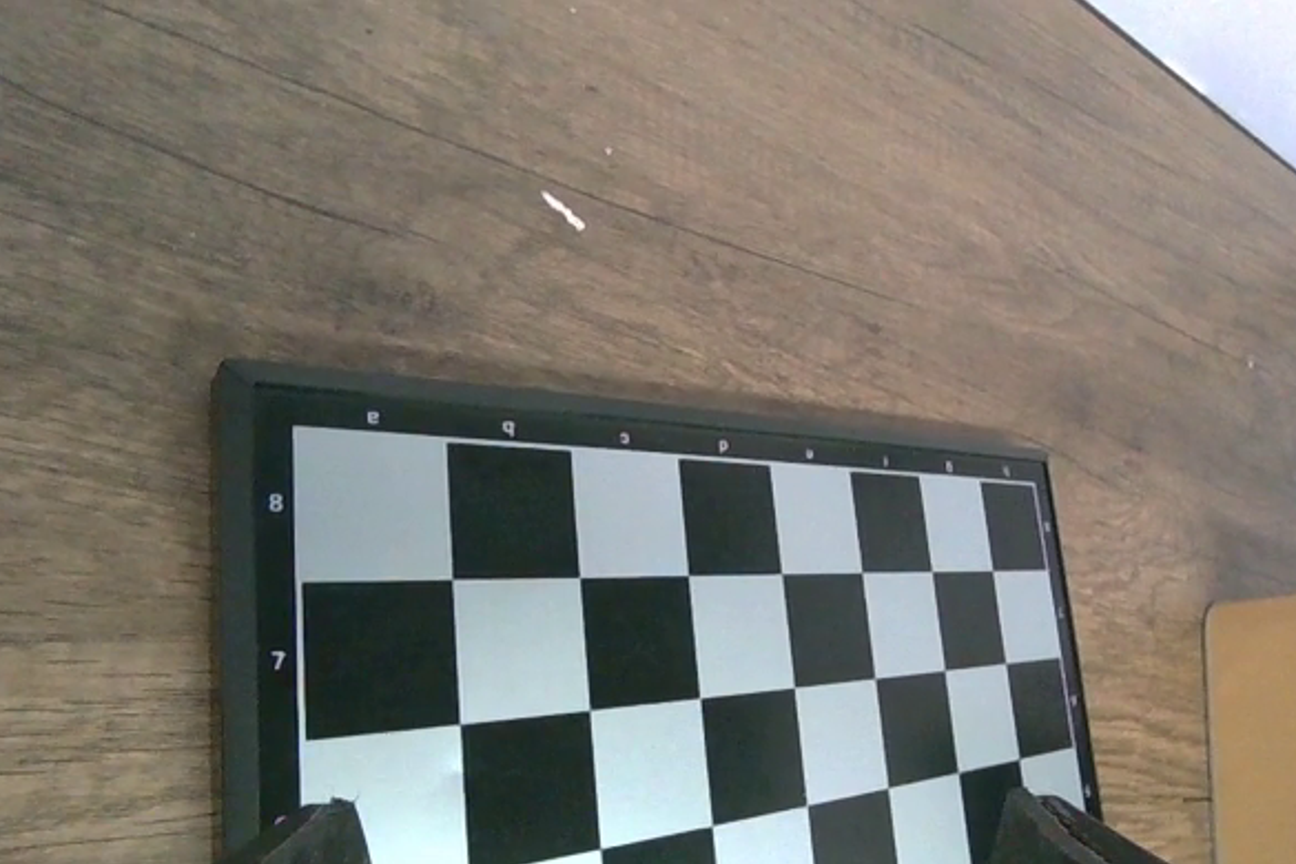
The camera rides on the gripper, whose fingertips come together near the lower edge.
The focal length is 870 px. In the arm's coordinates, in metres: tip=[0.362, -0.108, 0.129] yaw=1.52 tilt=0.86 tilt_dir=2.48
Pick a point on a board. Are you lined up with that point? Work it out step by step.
Board: pixel (676, 694)
Going straight down, the gripper lands at: (408, 805)
Error right in the picture: about 0.066 m
Error up in the picture: about 0.024 m
Picture right, in the arm's axes = (cos(yaw), sin(yaw)) = (cos(1.52), sin(1.52)) = (0.051, 0.999)
Picture up, in the arm's axes = (-sin(yaw), cos(yaw)) = (-0.999, 0.051)
Move = error right * picture right + error up * picture up = 0.066 * (0.051, 0.999) + 0.024 * (-0.999, 0.051) = (-0.021, 0.067) m
New position = tip + move = (0.362, -0.108) + (-0.021, 0.067) = (0.341, -0.041) m
Distance to move = sqrt((-0.021)^2 + 0.067^2) = 0.070 m
Lined up (within 0.02 m)? 0.070 >= 0.02, so no
